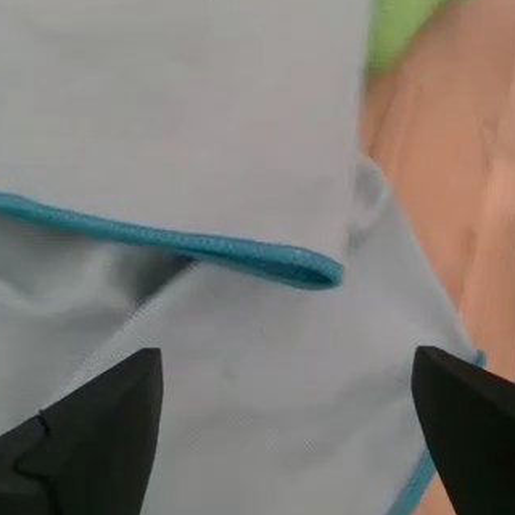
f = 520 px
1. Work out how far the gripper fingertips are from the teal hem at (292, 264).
65 mm
